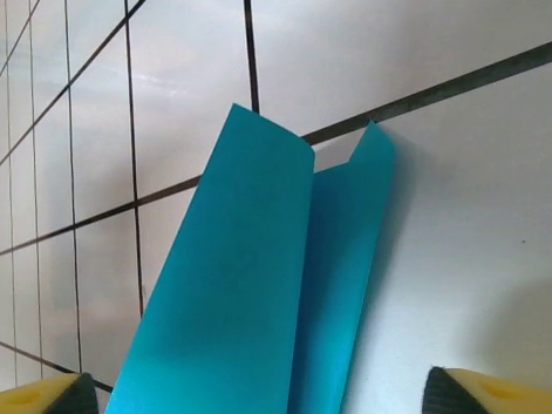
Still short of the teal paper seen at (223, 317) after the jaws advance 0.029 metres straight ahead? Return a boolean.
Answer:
false
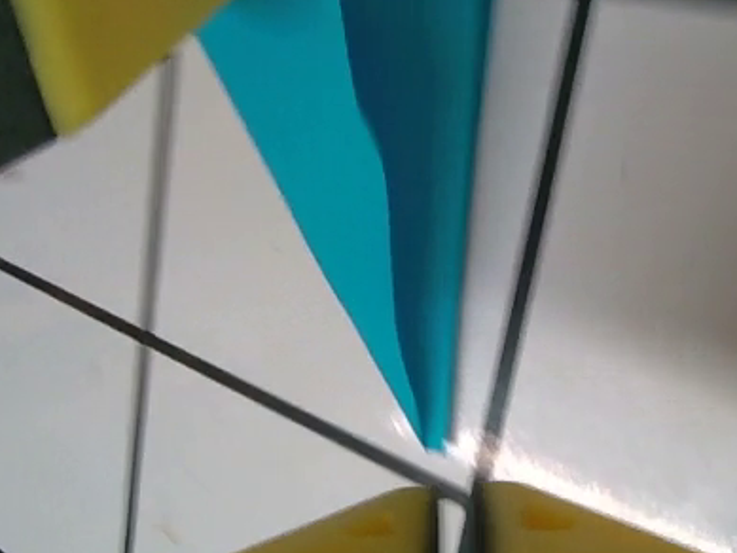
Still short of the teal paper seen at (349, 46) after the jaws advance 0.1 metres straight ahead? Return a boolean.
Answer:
false
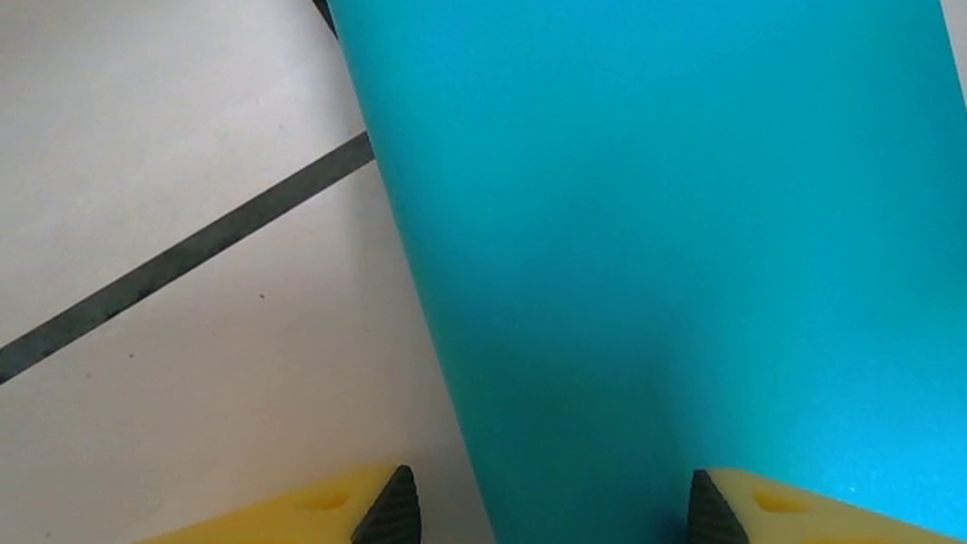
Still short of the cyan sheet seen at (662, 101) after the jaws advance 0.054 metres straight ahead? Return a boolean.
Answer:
false
